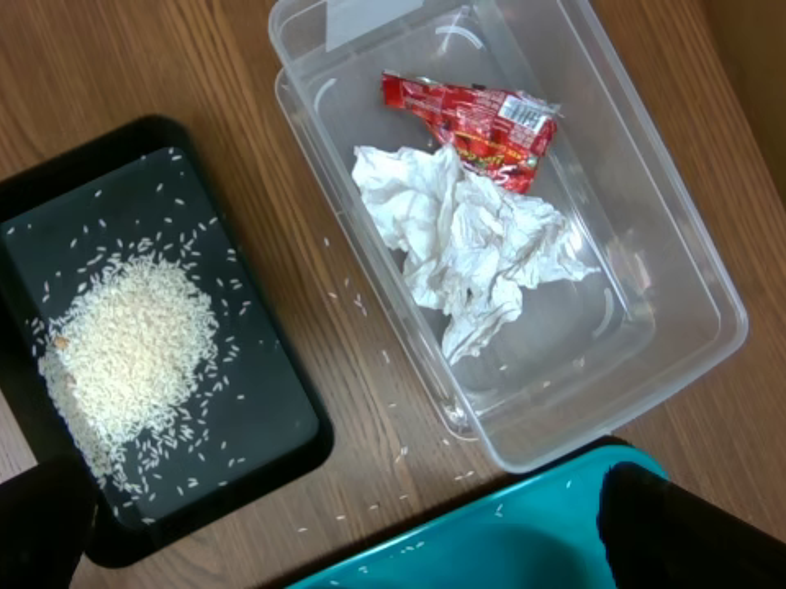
If the camera pans right, does the black tray at 272,426 leave the frame earlier or later than whatever is at the centre right now? earlier
Looking at this photo's reflection in a mirror, which side of the picture is the teal tray at 516,540 on, right or left? left
Would nudging the camera leftward bring the black tray at 272,426 closer to the middle of the view? yes
